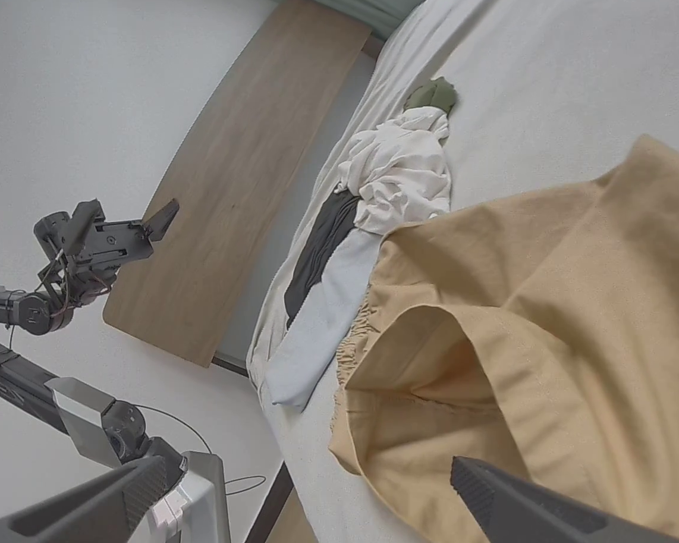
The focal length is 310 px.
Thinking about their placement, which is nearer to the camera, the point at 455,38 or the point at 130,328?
the point at 455,38

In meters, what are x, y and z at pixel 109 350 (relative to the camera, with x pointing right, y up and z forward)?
(-0.767, -0.250, 0.835)

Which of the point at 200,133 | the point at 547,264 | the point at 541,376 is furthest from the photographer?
the point at 200,133

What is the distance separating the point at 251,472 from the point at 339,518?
3.185 feet

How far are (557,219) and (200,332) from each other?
95.4 cm

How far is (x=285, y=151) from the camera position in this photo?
102.3 centimetres

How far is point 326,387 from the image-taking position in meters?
0.391

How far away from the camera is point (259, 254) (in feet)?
3.175

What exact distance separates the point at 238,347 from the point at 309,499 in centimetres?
73.2

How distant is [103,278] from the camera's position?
298mm

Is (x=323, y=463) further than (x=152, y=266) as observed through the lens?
No

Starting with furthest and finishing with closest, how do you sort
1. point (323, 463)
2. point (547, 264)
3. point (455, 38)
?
point (455, 38) > point (323, 463) > point (547, 264)

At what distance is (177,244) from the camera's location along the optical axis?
89.7 centimetres

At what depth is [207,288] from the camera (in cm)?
91.5

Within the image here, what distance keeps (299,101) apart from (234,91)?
0.774ft

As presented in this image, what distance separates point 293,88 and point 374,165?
0.843 meters

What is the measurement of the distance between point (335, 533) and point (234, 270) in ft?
2.712

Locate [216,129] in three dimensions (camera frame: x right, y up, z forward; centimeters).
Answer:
(-40.8, 49.4, 95.9)

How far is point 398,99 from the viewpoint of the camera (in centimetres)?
63.6

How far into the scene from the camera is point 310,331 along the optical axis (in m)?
0.480

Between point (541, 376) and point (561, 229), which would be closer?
point (541, 376)

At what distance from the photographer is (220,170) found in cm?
95.4

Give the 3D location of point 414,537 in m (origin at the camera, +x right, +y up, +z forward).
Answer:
(0.058, -0.182, 0.166)
